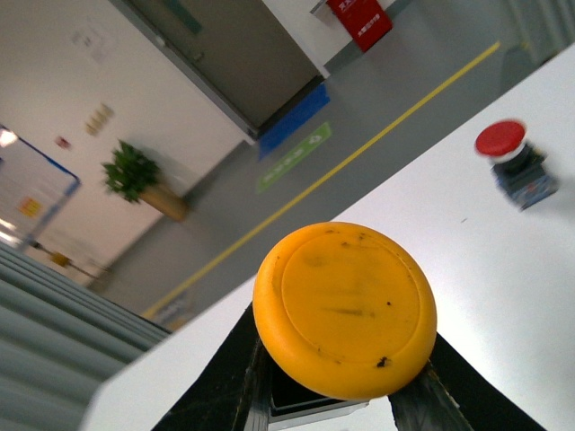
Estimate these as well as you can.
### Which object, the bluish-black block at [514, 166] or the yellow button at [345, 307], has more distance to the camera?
The bluish-black block.

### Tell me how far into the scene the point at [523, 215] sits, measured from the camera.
0.309 meters.

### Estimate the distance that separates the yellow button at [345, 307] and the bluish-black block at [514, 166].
0.286 meters.

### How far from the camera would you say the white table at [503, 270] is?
0.292 meters.

